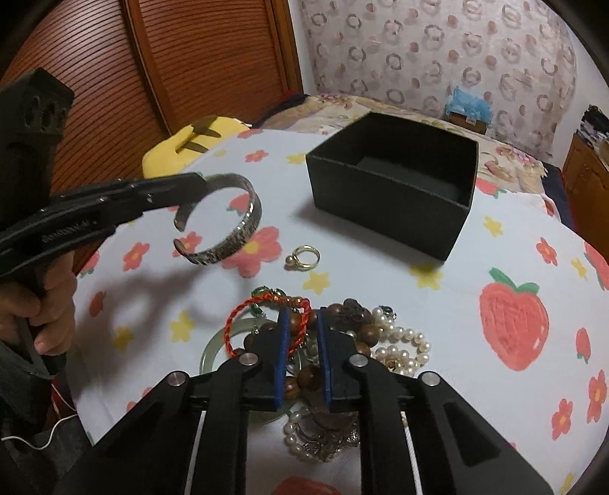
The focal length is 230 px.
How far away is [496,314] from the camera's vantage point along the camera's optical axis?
126mm

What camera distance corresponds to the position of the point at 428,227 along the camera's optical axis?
0.484ft

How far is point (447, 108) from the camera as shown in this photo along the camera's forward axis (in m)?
1.283

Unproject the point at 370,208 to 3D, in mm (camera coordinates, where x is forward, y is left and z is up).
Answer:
(173, -51, 37)

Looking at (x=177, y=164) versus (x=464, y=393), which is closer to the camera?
(x=464, y=393)

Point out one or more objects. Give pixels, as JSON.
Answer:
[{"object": "gold pearl ring", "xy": [303, 257]}, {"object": "pearl necklace", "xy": [404, 343]}, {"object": "pale green bangle", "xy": [213, 350]}, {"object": "red cord bracelet", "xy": [244, 308]}]

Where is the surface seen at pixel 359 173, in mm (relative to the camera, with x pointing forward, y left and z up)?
(154, -39, 58)

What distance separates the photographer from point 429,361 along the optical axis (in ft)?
0.398

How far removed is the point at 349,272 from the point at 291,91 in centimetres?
134.0

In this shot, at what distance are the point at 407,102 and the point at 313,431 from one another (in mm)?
2156

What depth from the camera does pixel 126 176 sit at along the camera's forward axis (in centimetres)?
62.8

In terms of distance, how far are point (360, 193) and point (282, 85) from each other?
4.105 feet

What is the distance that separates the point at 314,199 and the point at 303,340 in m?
0.129

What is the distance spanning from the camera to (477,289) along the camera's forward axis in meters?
0.141

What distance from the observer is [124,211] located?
0.091 meters

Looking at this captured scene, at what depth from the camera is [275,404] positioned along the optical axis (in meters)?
0.063

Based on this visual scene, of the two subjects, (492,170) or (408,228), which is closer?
(408,228)

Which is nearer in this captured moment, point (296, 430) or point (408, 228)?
point (296, 430)
